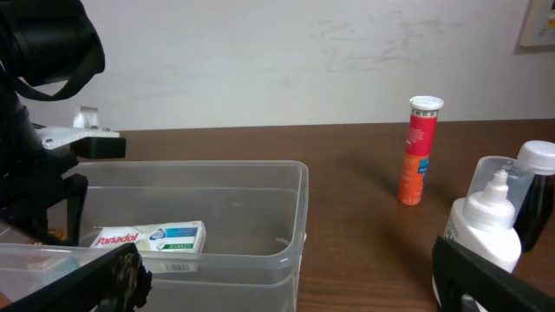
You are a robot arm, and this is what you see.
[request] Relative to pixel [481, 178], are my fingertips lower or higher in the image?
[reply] The fingertips are lower in the image.
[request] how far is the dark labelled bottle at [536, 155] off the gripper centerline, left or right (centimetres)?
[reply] Probably 23.0 centimetres to the right.
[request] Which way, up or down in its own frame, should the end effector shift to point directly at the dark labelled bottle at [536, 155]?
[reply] Move the gripper down.
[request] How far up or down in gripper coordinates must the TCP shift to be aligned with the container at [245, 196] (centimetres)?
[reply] The TCP, moving up or down in the gripper's frame to center on the container at [245, 196], needs to go 10.4 centimetres down.
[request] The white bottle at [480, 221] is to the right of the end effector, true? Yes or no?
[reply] Yes
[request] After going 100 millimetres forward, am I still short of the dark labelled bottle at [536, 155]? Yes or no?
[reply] Yes
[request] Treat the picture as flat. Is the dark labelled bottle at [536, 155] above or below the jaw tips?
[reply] The dark labelled bottle at [536, 155] appears above the jaw tips in the picture.
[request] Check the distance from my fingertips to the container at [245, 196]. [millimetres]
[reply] Approximately 228 millimetres.
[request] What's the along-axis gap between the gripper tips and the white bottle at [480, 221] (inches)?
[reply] 3.4 inches more.
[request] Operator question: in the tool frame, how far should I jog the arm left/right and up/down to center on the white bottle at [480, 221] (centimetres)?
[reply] The gripper should go 14.3 centimetres to the right and 5.1 centimetres down.
